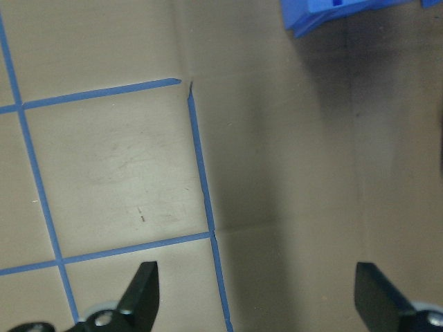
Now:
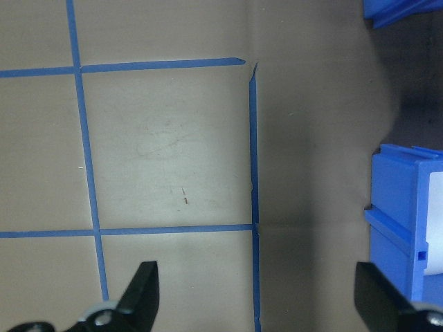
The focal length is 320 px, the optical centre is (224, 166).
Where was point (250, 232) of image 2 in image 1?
[208, 239]
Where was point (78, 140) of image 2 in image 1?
[29, 174]
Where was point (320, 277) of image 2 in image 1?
[281, 273]
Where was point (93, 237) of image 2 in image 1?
[56, 267]
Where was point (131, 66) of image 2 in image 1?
[72, 97]
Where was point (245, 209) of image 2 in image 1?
[201, 219]
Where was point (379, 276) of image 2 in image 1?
on the gripper
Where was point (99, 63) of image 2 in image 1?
[39, 98]
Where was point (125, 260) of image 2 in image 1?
[92, 284]
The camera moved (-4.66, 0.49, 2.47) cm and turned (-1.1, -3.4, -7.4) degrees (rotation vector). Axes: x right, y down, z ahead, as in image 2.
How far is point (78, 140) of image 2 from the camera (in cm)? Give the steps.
Match in image 1: (29, 174)
Lens distortion: small
Without the rotation = (29, 174) rotated by (1.1, 3.4, 7.4) degrees = (55, 145)
Shift in x = 55 - 78 = -23 px
Pixels from centre = 55 - 224 = -169 px
Depth = (focal length * move right - pixels from centre * move ahead) / shift = (320 * (-4.66) - (-169) * 2.47) / (-23) = (-1491.2 - (-417.43)) / (-23) = -1073.77 / (-23) = 46.7 cm
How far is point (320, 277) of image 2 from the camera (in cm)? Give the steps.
Match in image 1: (281, 273)
Lens distortion: small
Without the rotation = (281, 273) rotated by (1.1, 3.4, 7.4) degrees = (286, 275)
Shift in x = 286 - 320 = -34 px
Pixels from centre = 286 - 224 = 62 px
Depth = (focal length * move right - pixels from centre * move ahead) / shift = (320 * (-4.66) - 62 * 2.47) / (-34) = (-1491.2 - 153.14) / (-34) = -1644.34 / (-34) = 48.4 cm
